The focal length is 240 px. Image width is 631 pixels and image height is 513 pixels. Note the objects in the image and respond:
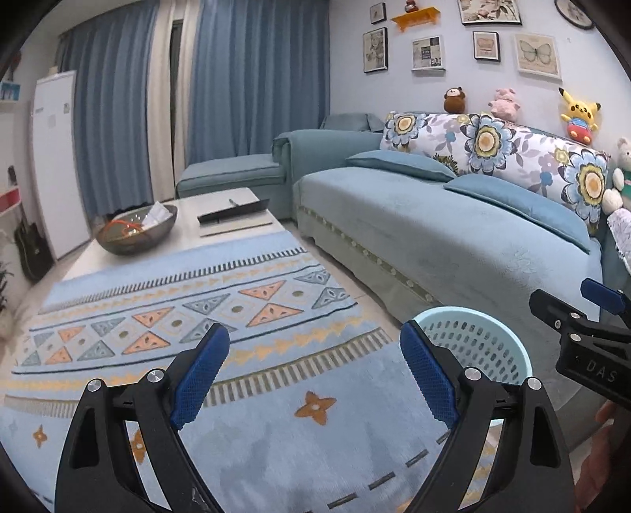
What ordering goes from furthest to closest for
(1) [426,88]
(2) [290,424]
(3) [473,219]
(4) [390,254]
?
1. (1) [426,88]
2. (4) [390,254]
3. (3) [473,219]
4. (2) [290,424]

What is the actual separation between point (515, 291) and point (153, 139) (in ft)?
8.649

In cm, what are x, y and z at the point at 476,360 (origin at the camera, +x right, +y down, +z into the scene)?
(35.0, 21.8, 41.1)

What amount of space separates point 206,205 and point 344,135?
1.009m

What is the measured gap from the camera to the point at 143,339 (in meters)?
0.275

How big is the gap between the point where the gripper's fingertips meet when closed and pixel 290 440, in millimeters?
144

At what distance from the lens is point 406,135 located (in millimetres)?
1206

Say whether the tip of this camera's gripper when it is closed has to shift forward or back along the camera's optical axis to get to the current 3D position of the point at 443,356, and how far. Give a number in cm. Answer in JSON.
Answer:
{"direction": "back", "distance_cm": 5.1}

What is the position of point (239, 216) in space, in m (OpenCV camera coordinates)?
(-0.220, -0.127, 0.664)

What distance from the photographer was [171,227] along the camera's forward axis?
1.856ft

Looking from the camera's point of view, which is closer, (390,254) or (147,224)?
(147,224)

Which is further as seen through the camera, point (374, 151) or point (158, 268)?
point (374, 151)

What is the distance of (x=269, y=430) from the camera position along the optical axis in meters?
0.189

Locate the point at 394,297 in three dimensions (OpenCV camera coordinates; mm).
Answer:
(276, 131, 815)

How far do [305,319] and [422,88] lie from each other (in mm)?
1787

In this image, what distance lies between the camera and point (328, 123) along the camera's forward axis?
2200mm

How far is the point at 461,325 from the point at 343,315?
11.10 inches

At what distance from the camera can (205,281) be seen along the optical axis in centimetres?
40.9

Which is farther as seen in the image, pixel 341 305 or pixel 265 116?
pixel 265 116

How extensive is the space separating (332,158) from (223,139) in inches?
53.27

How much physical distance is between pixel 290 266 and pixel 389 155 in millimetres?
1010

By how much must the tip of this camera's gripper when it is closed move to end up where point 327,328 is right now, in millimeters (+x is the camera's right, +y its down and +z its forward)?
(16, 55, 185)

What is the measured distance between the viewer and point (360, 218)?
0.896 m

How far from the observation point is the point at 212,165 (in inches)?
66.53

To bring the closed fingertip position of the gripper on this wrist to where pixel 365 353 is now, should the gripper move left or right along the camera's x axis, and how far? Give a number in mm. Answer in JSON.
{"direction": "right", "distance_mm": 60}

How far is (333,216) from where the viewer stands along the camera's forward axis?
1075mm

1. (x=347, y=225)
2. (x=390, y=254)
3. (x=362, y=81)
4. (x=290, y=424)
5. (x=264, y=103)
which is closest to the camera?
(x=290, y=424)
